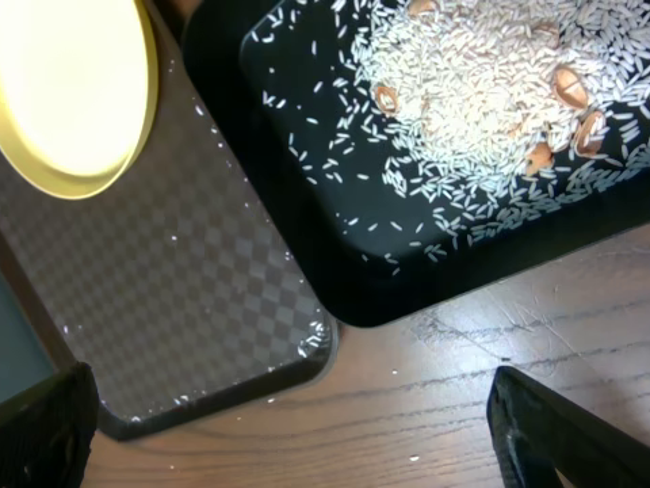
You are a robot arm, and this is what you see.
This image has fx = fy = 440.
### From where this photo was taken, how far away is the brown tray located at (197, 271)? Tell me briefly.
Its depth is about 311 millimeters.

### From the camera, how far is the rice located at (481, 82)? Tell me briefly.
Around 208 millimeters.

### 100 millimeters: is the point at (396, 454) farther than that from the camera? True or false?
True.

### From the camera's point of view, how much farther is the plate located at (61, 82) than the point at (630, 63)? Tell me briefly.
Roughly 119 millimeters.

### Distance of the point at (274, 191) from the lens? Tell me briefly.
253 millimeters, roughly.

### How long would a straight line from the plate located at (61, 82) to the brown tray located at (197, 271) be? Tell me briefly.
Somewhere around 174 millimeters.

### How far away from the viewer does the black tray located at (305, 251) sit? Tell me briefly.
Its depth is about 245 millimeters.

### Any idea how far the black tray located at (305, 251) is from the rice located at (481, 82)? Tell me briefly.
Best guess: 120 millimeters.

